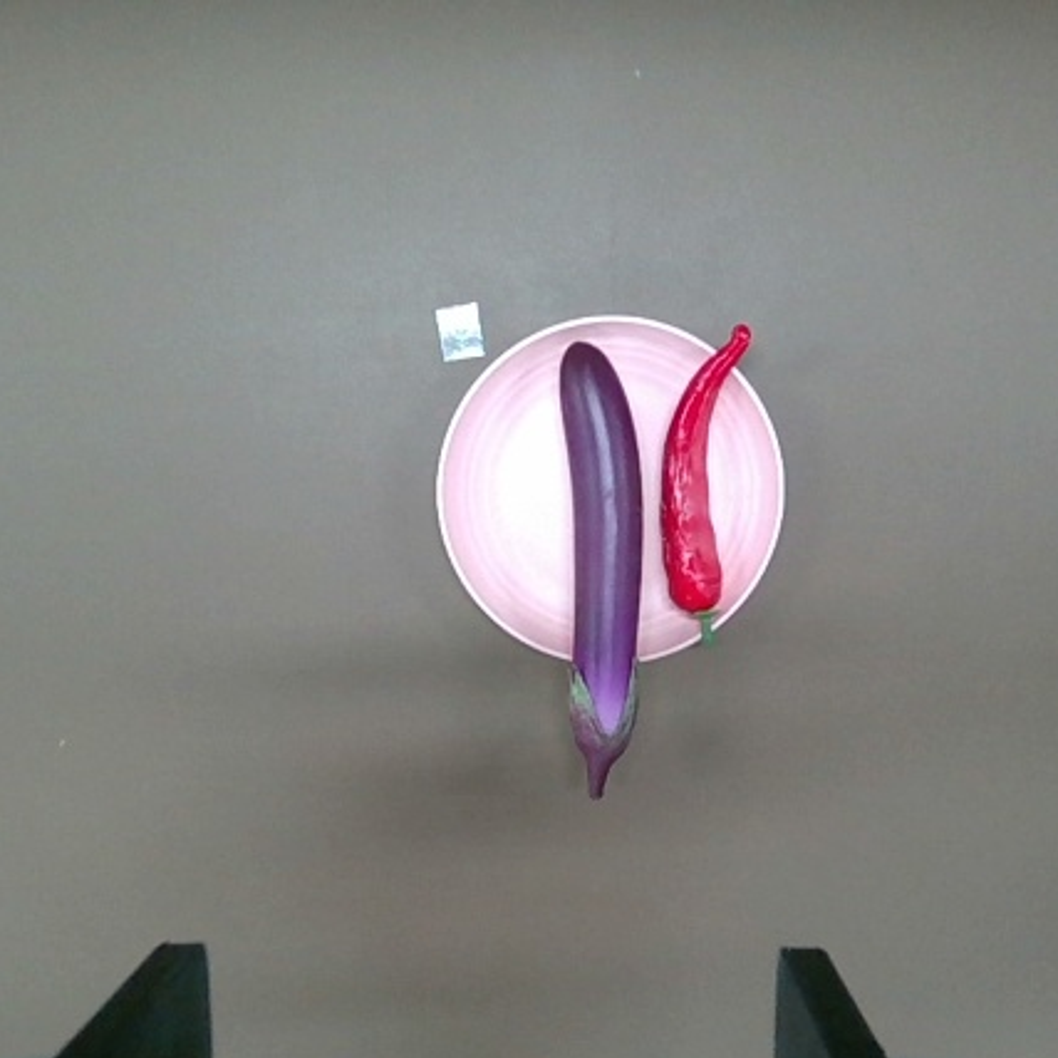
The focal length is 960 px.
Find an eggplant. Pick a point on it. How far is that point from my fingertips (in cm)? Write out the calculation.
Where the fingertips would meet: at (497, 968), depth ≈ 16.4 cm
Eggplant: at (595, 415), depth ≈ 51.9 cm
Ahead = object depth − fingertip depth = 51.9 − 16.4 = 35.5 cm
Right of the fingertips ≈ 3.1 cm
Down from the fingertips ≈ -16.5 cm
Total distance = √(ahead² + right² + down²) = √(35.5² + 3.1² + (-16.5)²) = 39.3 cm
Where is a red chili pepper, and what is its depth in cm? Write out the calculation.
Pixel: (690, 551)
Edges: (682, 607), (712, 354)
Size in the image = √((712 − 682)² + (607 − 354)²) = 255 px
Real size ≈ 14.2 cm
Depth = focal length × real size ÷ size in the image = 960 × 14.2 ÷ 255 = 53.5 cm
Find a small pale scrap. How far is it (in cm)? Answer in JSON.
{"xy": [459, 320], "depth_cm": 55.4}
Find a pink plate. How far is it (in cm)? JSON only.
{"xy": [504, 494], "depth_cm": 56.2}
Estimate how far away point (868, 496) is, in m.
0.57
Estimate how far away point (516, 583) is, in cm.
56.7
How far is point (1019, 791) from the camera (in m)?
0.61
